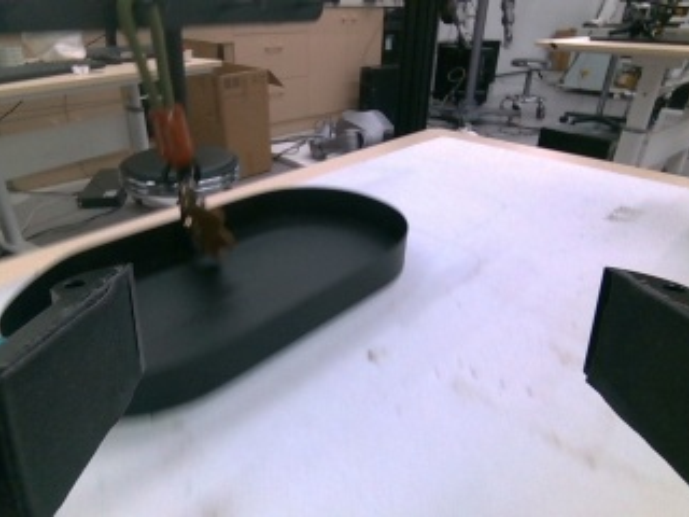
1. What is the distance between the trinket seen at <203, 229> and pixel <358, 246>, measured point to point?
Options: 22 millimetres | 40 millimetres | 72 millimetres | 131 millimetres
131 millimetres
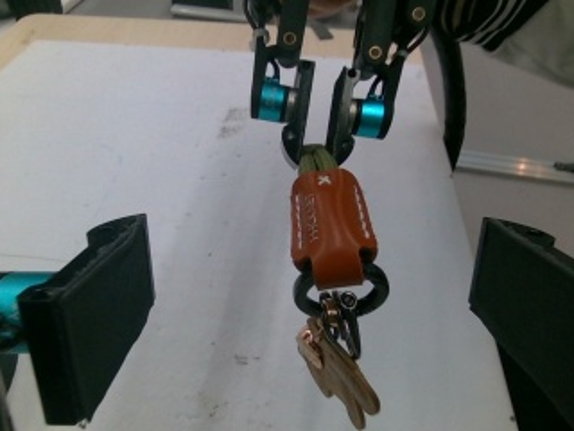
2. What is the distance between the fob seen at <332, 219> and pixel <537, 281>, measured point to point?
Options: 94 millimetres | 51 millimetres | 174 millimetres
51 millimetres
